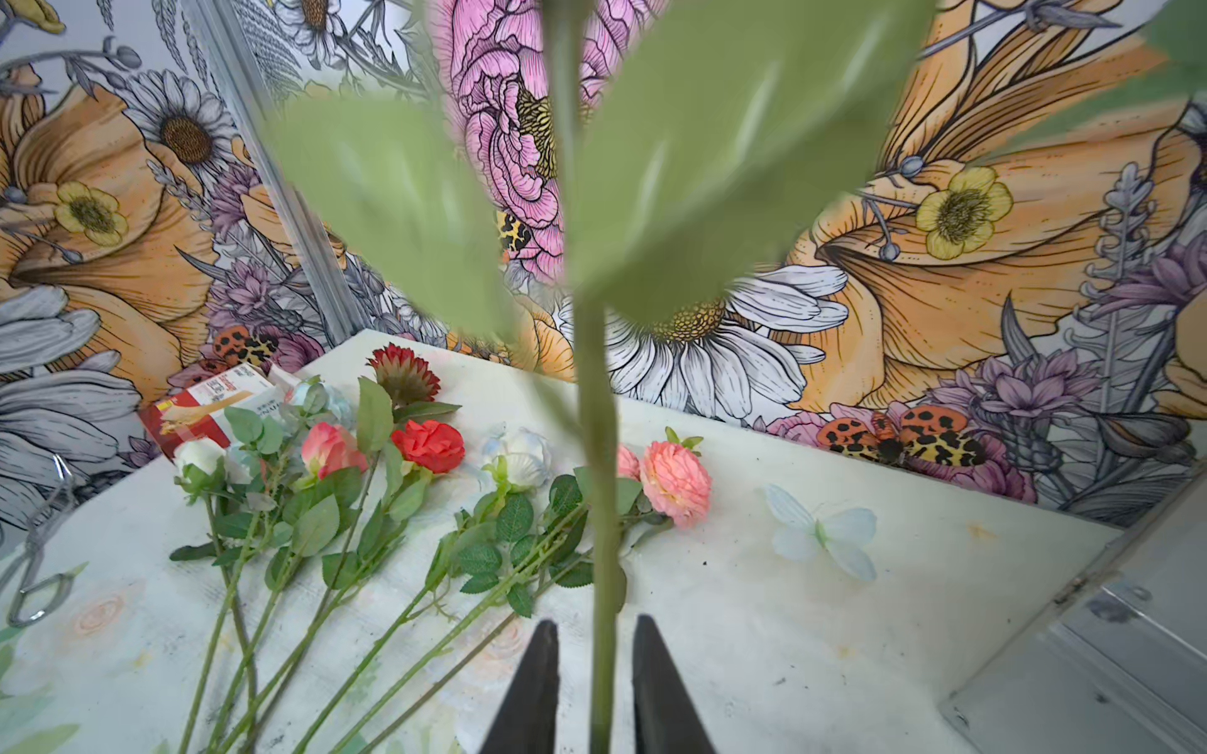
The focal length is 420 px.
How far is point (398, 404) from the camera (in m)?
0.557
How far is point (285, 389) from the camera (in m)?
0.599
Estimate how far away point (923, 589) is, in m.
0.368
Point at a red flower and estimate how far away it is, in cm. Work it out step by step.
Pixel: (429, 444)
Edges: (402, 430), (462, 459)
Size in the image = √((462 - 402)² + (459 - 430)²) = 67 px
True size ≈ 7.3 cm
Depth = focal length · true size / size in the image = 420 · 7.3 / 67 = 45.8 cm
